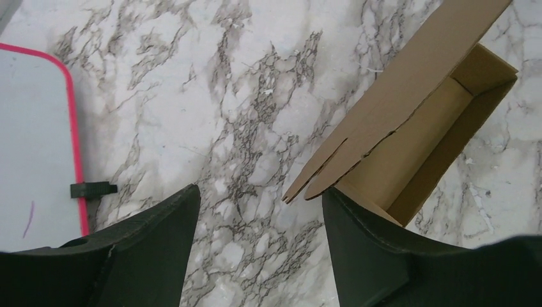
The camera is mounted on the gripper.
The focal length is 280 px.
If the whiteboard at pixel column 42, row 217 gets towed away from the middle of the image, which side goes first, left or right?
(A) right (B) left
(B)
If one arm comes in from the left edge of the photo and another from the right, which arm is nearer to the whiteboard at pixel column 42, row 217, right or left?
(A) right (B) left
(B)
